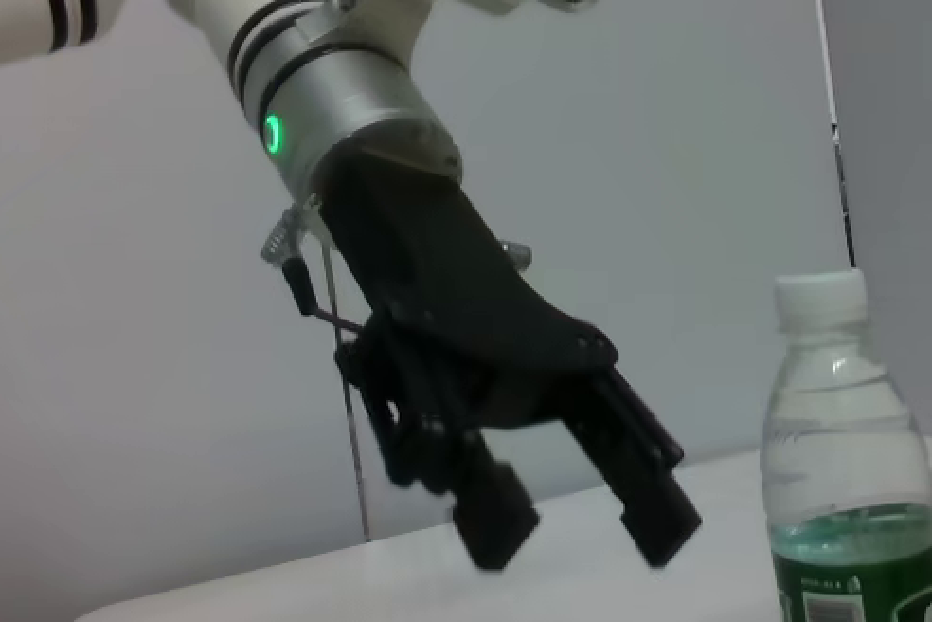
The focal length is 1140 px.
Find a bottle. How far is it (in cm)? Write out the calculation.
Location: (849, 490)
Opposite edges: (763, 496), (931, 476)
Size in the image = sqrt((931 - 763)^2 + (496 - 476)^2) = 169 px
Real size ≈ 5.9 cm
Distance = focal length * real size / size in the image = 1140 * 5.9 / 169 = 39.8 cm
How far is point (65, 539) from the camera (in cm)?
76.1
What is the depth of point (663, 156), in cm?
88.4
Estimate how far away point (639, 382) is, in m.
0.88
